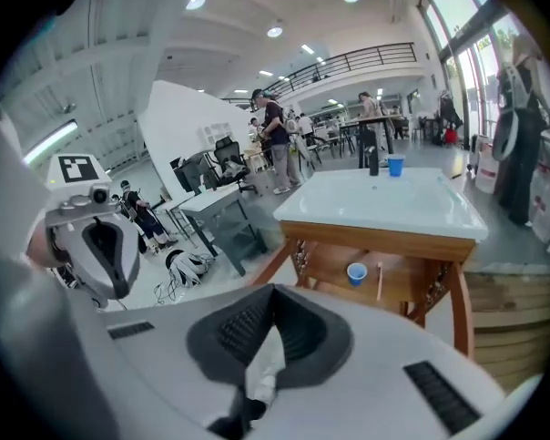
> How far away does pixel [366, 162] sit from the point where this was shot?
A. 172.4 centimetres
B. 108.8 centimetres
A
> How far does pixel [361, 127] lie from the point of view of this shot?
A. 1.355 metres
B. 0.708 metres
A
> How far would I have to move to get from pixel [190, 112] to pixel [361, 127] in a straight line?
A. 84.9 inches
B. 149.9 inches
B
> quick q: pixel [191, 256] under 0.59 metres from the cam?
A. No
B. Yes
A
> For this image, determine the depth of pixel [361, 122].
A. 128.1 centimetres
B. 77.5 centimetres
A
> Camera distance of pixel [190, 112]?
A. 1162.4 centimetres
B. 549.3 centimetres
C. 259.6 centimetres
C
